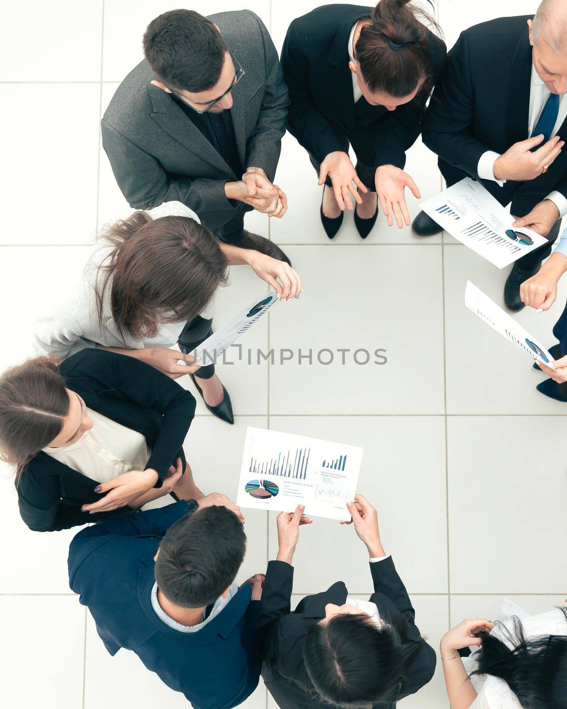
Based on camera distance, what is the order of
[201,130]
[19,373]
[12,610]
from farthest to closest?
[12,610] → [201,130] → [19,373]

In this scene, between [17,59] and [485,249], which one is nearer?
[485,249]

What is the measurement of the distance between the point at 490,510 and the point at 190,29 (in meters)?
2.17

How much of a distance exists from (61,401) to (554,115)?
166 centimetres

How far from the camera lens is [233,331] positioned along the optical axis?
2027 mm

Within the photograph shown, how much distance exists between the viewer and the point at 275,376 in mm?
2646

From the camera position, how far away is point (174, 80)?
154 centimetres

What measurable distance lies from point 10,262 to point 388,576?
217 centimetres

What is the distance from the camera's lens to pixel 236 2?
2869 mm

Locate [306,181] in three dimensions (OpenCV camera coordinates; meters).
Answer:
(0.11, -0.84, 2.80)

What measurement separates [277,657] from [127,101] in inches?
66.2

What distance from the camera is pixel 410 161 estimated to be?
279 cm

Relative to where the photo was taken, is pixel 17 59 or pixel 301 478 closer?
pixel 301 478

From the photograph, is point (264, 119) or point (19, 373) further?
point (264, 119)

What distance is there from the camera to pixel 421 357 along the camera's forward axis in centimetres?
264

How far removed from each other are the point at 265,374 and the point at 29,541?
4.14 ft

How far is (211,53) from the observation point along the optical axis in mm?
1531

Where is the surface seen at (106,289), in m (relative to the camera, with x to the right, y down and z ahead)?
(-0.50, -0.18, 1.62)

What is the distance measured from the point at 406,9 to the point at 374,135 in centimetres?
49

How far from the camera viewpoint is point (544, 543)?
98.6 inches

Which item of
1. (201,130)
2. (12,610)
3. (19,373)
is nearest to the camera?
(19,373)

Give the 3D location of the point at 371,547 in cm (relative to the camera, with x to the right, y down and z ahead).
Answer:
(30, 65, 195)

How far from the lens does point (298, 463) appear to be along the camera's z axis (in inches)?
82.0
